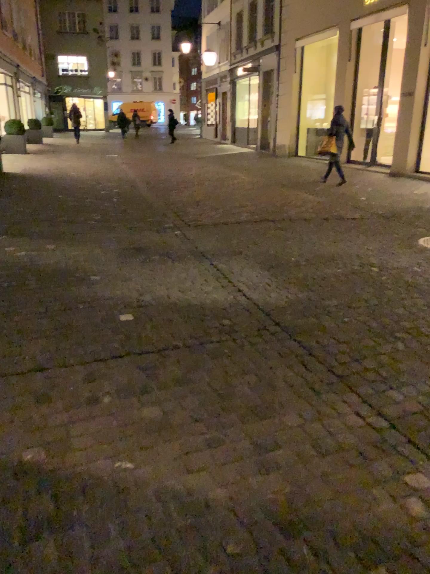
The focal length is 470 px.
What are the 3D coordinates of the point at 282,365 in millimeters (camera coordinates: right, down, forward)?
(380, 472, 2639)

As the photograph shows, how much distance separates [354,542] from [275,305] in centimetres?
204

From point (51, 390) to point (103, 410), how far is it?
1.11 ft

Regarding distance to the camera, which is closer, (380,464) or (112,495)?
(112,495)

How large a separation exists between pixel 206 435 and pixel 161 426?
0.68ft

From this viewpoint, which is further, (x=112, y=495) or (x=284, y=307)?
(x=284, y=307)

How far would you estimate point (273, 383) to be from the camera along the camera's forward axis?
2.45 metres

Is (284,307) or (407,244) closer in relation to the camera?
(284,307)

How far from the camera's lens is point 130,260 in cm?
445

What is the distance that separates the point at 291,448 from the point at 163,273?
7.84 ft

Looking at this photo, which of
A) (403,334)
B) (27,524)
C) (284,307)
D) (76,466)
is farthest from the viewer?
(284,307)

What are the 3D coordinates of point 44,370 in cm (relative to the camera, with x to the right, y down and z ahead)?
(-91, 48, 254)

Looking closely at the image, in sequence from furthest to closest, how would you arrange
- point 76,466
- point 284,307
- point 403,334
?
point 284,307, point 403,334, point 76,466

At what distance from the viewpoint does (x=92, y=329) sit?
3.02 m

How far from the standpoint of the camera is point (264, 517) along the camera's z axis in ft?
5.29

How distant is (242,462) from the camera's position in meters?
1.88

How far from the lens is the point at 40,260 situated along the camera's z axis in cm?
439

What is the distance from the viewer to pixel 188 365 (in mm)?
2625

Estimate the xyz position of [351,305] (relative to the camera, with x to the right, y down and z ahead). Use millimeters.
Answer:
(1002, 176, 3447)

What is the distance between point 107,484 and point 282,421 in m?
0.82

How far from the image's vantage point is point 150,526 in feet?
5.13

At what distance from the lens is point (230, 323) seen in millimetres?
3164

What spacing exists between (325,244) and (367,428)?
3.05 meters
